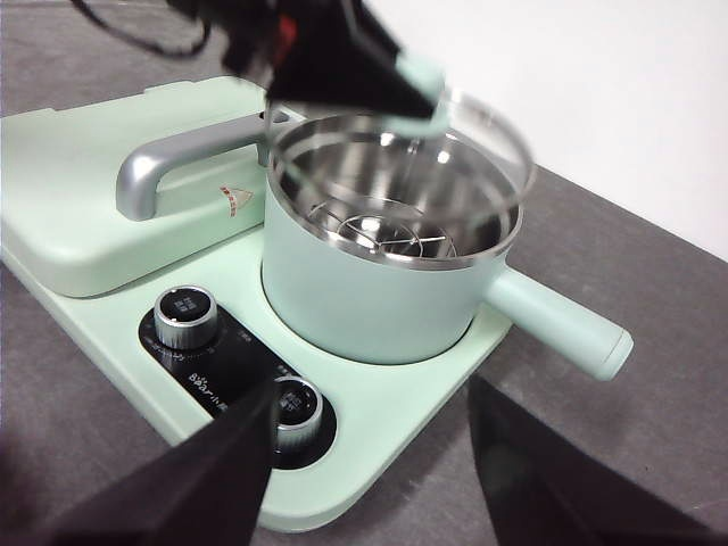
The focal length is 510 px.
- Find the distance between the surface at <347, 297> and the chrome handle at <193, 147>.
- 13.6 centimetres.
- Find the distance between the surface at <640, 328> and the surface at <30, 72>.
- 71.1 centimetres.
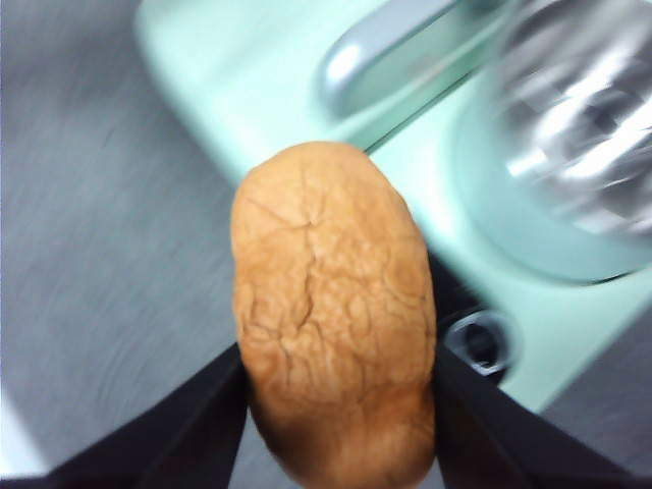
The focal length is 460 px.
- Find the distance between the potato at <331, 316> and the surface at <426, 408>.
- 3.0 centimetres.
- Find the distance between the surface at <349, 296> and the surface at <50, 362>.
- 29.8 centimetres.
